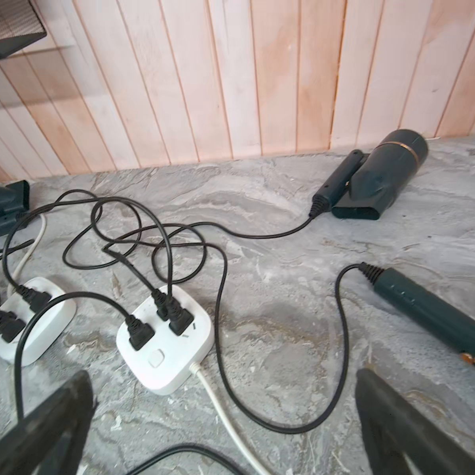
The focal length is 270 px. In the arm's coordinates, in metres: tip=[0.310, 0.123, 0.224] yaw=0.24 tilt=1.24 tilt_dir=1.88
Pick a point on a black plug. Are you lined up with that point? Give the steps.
Black plug: pixel (142, 332)
Where the gripper would land if lowered straight down: (273, 463)
Gap right in the image ~ -0.134 m
Gap up in the image ~ 0.109 m
Image right, in the arm's axes = (cos(yaw), sin(yaw)) = (cos(0.24), sin(0.24)) = (0.971, 0.238)
Image up, in the arm's axes = (-sin(yaw), cos(yaw)) = (-0.238, 0.971)
Move = gap right * image right + gap up * image up = -0.134 * (0.971, 0.238) + 0.109 * (-0.238, 0.971) = (-0.156, 0.074) m
New position = tip + move = (0.310, 0.123) + (-0.156, 0.074) = (0.154, 0.197) m
Distance to move = sqrt((-0.156)**2 + 0.074**2) = 0.173 m
Lined up (within 0.02 m)? 0.173 >= 0.02, so no
